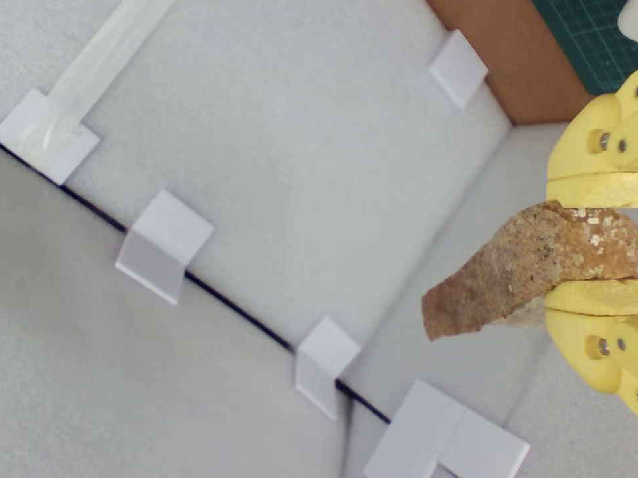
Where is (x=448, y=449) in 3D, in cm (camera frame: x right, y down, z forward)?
(13.3, 21.7, 52.0)

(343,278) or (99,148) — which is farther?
(343,278)

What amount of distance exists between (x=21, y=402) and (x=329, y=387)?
0.384 m

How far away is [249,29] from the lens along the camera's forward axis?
53.3 centimetres

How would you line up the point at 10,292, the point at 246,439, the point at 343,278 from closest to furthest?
the point at 10,292
the point at 246,439
the point at 343,278

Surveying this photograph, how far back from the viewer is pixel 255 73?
54.3 cm

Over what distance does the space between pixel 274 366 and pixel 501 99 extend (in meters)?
0.483

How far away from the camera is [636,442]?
1.401 feet

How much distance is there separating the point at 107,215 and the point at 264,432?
10.83 inches

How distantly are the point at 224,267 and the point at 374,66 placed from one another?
0.994ft

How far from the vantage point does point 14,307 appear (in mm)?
365

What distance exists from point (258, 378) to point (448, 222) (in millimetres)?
345

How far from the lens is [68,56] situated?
1.495ft

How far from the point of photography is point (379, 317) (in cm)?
67.7

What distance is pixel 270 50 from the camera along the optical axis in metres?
0.548

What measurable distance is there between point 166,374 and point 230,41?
1.140 ft

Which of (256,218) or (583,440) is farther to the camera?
(256,218)

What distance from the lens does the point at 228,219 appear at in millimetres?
556

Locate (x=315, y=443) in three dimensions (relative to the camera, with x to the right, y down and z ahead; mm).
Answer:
(-4, 228, 551)

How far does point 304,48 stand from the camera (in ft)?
1.859

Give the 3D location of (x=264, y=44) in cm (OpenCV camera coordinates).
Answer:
(-6.0, -21.2, 54.4)

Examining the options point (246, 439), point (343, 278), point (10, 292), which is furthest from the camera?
point (343, 278)
